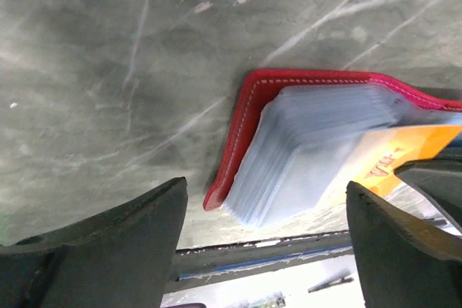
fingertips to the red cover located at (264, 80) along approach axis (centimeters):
1.3
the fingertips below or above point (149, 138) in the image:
below
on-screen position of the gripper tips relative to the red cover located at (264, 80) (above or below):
below
